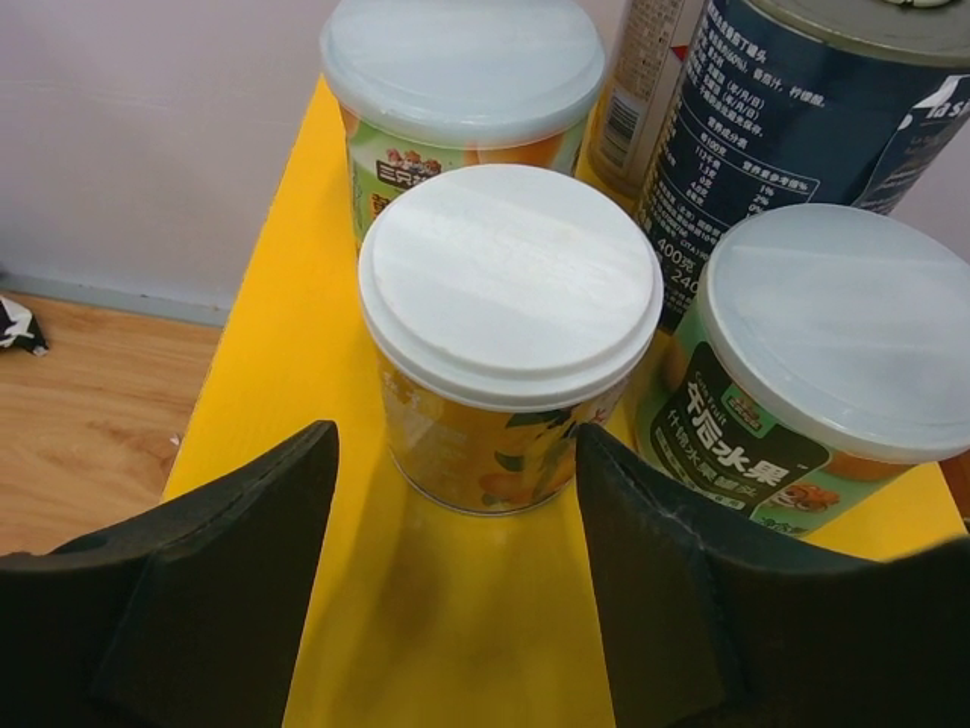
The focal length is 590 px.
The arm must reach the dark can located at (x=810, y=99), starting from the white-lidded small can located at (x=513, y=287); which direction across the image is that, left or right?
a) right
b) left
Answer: a
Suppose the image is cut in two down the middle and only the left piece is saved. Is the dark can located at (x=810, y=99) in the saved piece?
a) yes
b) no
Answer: b
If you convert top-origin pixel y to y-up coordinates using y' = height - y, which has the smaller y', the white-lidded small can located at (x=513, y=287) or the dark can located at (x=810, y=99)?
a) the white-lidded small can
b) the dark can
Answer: a
